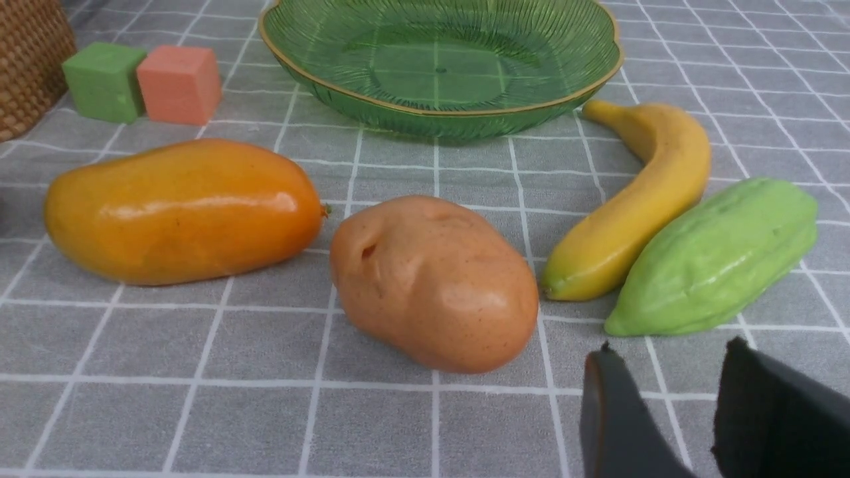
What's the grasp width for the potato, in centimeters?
A gripper closing on the potato needs an opening of about 8.9 centimetres.
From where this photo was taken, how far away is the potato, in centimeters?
The camera's distance to the potato comes out to 21.8 centimetres.
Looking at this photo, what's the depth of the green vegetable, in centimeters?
Looking through the camera, the green vegetable is about 25.8 centimetres away.
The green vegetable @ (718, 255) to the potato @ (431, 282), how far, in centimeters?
The real-world distance between the green vegetable and the potato is approximately 12.9 centimetres.
